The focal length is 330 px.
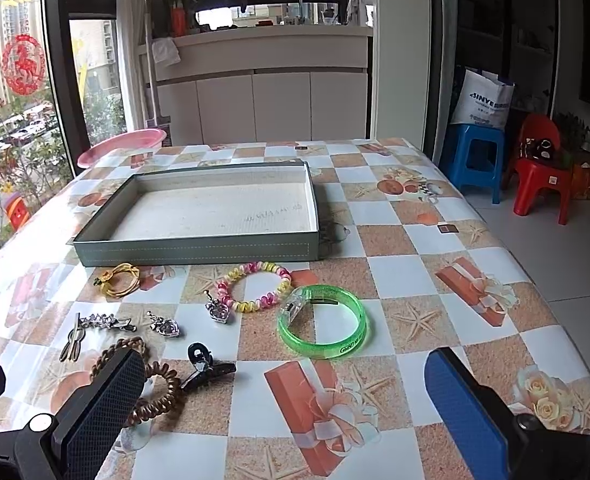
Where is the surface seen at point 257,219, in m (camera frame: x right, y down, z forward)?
(-0.048, -0.026, 0.425)

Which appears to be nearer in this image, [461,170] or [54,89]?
[54,89]

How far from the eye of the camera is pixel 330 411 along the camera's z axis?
0.687 ft

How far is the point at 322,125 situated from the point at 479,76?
2.912 ft

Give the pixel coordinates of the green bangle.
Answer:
[323,328]

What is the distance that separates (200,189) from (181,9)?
58.78 inches

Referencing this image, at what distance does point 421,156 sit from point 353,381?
53.6 cm

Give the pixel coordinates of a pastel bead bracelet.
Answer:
(257, 288)

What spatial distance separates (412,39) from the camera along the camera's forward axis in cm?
127.4

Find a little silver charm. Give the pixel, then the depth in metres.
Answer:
[164, 326], 0.273 metres

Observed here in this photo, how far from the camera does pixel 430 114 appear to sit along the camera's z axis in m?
1.484

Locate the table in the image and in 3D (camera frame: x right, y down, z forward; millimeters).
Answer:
(482, 239), at (237, -3, 375)

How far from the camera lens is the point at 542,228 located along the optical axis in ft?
4.879

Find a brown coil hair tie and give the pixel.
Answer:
[163,399]

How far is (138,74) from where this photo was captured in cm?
145.3

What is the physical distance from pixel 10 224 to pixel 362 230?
1.162 metres

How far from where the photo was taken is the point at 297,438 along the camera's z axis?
0.192 meters

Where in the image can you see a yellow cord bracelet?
[120, 278]

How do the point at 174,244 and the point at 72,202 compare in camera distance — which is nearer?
the point at 174,244

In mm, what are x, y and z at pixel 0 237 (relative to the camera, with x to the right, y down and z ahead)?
(-996, -24, 798)

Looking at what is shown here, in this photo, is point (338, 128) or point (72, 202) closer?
point (72, 202)

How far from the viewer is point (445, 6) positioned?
114.5cm

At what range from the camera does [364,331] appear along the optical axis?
264 mm
